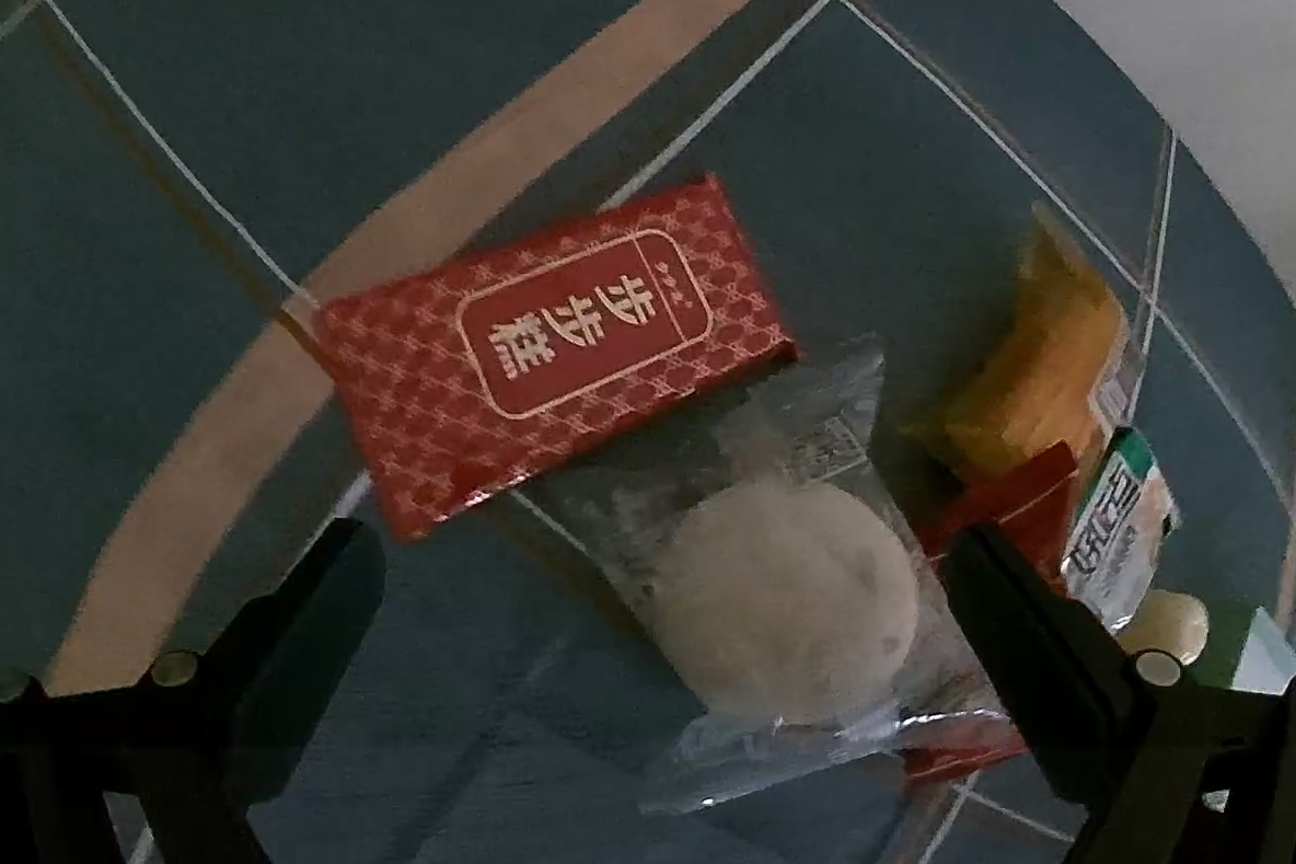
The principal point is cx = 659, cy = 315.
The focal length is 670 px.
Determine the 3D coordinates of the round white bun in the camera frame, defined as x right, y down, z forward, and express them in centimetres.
[2.2, 4.8, 11.8]

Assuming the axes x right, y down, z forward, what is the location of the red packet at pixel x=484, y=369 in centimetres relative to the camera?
[-4.2, 0.8, 15.5]

